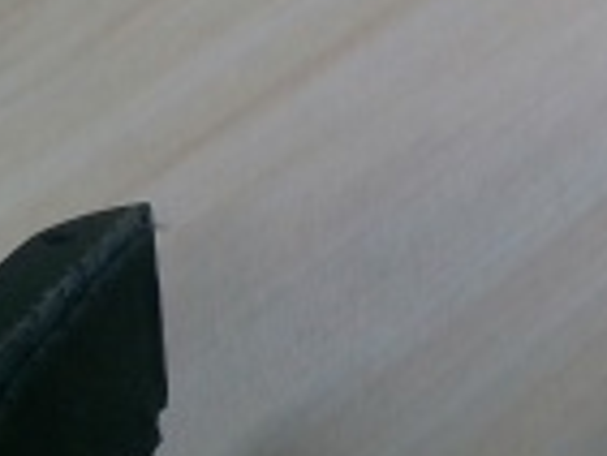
which of the spot at pixel (230,101) and the spot at pixel (462,298) does the camera see from farther away
the spot at pixel (230,101)
How far does the camera sit from the spot at pixel (195,385)? A rough figure will do.
128 millimetres
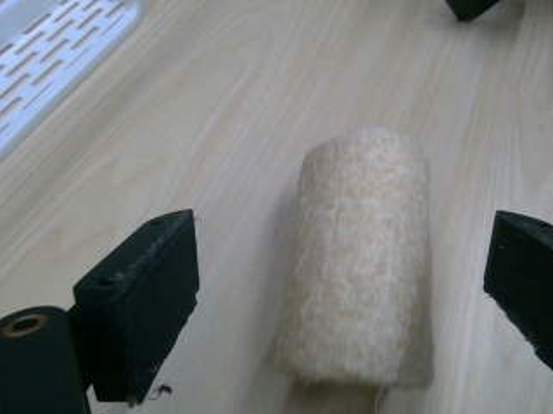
which of the spot at pixel (113,333) and the spot at pixel (349,344) does the camera see from farther away
the spot at pixel (349,344)
How far does the camera sit from the spot at pixel (413,288)? A rough figure will do.
105 millimetres
